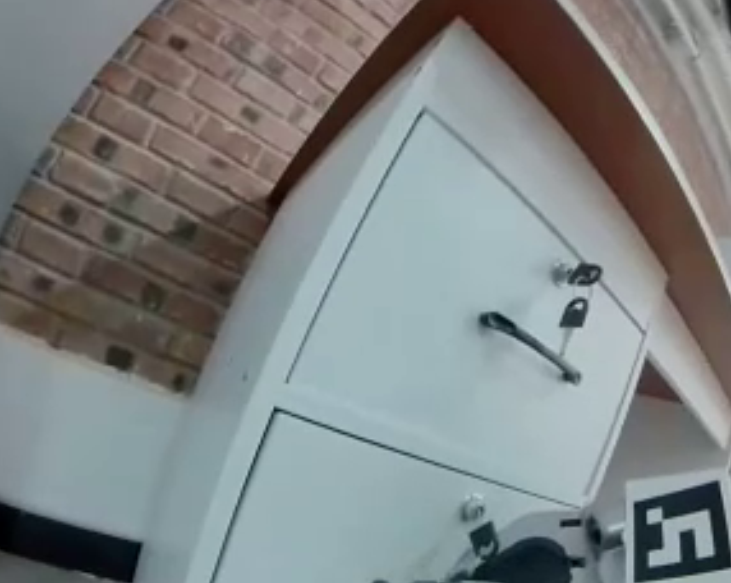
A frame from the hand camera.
**Distance to pixel [724, 159] exceeds distance to pixel [287, 487] by how much? Roughly is fine. Reply in plain English.**
I'd say 155 centimeters.

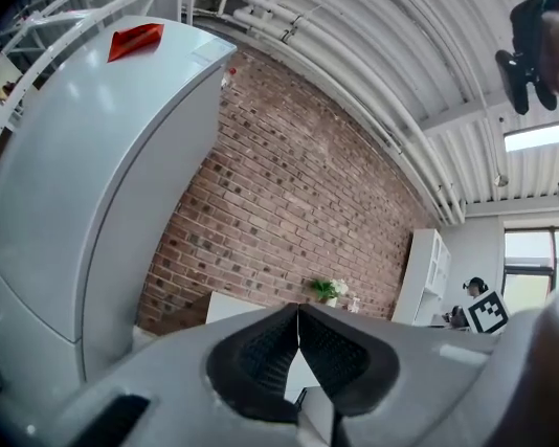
**Distance to pixel [198, 223] exceeds distance to pixel [384, 330] by how much? Roughly is fine. Reply in plain English.**
I'd say 75 centimeters.

